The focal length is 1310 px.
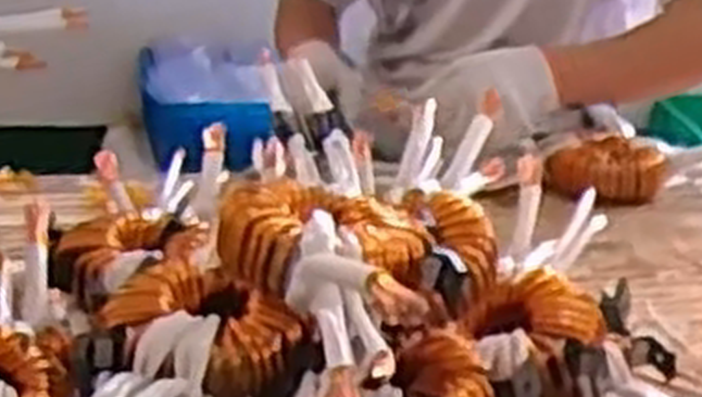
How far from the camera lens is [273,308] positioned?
0.76 meters

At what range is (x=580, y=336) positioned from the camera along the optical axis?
886 mm

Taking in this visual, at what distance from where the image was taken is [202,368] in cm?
72.0

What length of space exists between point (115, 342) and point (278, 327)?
9.7 cm

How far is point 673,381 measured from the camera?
3.145 feet

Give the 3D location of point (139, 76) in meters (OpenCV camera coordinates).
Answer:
(-0.462, -0.266, 2.863)

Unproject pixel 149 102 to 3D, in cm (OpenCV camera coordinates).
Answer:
(-44.3, -21.0, 287.0)

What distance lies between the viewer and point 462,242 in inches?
33.61

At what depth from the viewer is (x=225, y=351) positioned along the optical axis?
0.73m

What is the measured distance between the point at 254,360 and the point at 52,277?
24.0 cm

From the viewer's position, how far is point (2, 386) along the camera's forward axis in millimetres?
736

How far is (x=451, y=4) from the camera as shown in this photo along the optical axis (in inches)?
60.93

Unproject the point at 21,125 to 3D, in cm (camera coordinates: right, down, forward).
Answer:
(-72.3, -16.2, 284.0)

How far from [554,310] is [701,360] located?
18.2 cm

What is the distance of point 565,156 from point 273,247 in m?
0.62

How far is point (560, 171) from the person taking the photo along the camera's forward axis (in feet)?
4.27
